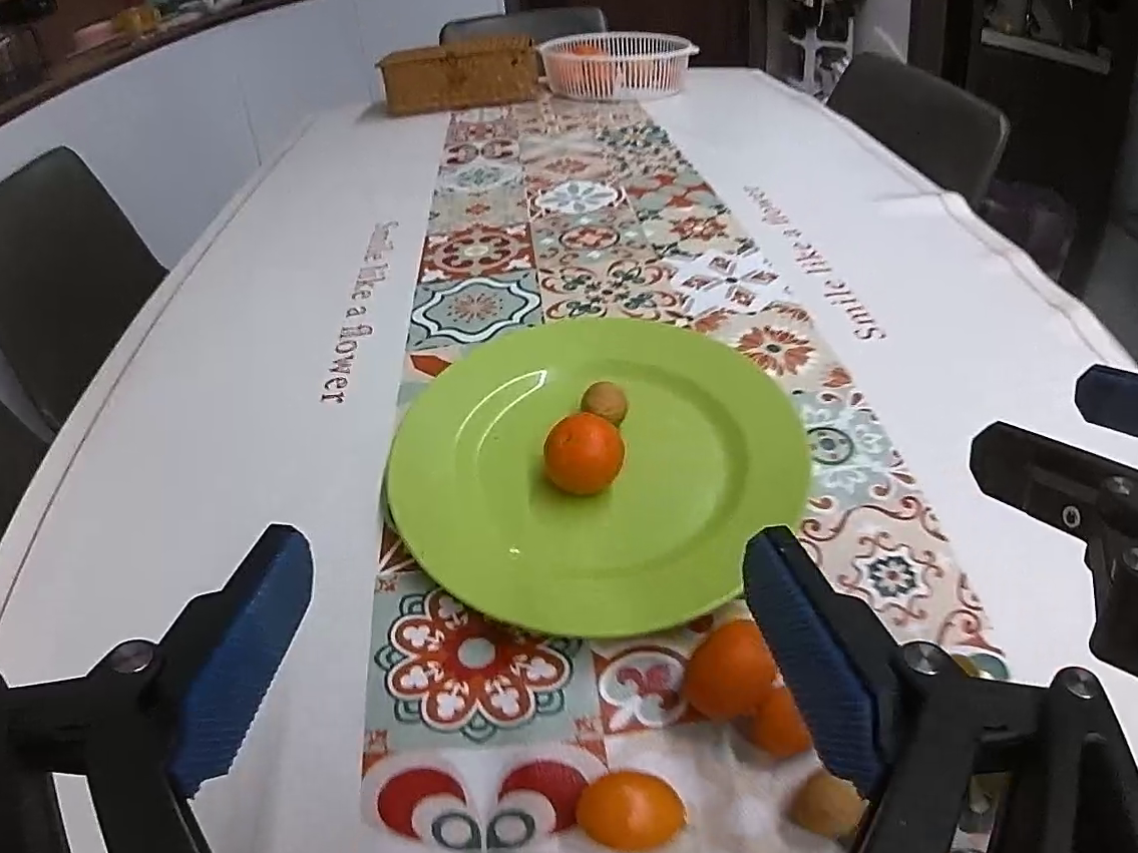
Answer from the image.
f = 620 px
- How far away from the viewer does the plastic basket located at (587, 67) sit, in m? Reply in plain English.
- About 0.860 m.
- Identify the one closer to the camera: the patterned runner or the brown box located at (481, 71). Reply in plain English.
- It's the patterned runner.
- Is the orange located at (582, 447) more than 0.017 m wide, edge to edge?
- yes
